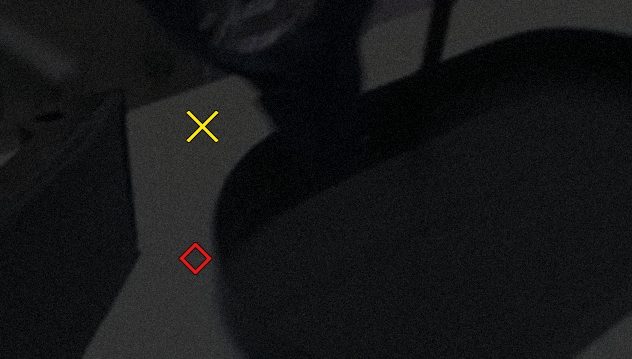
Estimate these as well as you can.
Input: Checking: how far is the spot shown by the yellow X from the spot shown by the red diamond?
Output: I get 4.0 in.
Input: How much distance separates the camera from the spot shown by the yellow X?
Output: It's about 15.7 in away.
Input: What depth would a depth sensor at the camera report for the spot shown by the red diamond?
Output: The spot shown by the red diamond sits about 12.5 in away.
